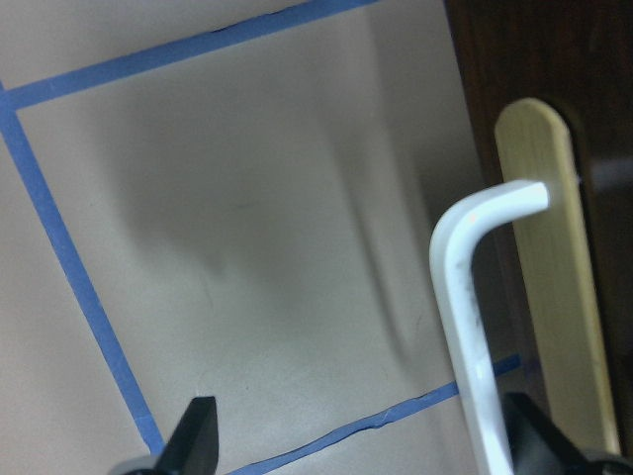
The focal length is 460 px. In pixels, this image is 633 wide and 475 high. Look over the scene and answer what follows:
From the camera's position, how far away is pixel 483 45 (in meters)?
0.16

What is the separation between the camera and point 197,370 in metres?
0.26

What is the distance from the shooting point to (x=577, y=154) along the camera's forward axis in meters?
0.14

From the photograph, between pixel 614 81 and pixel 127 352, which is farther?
pixel 127 352

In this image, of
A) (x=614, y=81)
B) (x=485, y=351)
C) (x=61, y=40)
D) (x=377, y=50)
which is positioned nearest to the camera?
(x=614, y=81)

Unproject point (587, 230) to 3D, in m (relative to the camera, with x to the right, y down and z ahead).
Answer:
(0.083, -0.003, 0.141)

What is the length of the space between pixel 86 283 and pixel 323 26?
0.613 ft

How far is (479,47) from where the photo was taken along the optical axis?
16.0cm

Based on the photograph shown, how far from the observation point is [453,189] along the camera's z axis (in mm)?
276

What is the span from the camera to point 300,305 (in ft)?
0.88

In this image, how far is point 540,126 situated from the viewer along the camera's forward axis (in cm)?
14.1

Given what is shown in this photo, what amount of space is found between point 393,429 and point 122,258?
19.6 cm

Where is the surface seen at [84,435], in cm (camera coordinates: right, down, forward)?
(-13.2, 11.1, 25.8)

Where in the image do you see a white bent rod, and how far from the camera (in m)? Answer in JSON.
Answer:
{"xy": [460, 277], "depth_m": 0.153}

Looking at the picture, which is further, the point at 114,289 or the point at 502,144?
the point at 114,289

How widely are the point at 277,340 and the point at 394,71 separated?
168mm

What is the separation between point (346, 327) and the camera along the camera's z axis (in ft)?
0.91

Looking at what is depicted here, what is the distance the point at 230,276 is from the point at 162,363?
0.206 feet
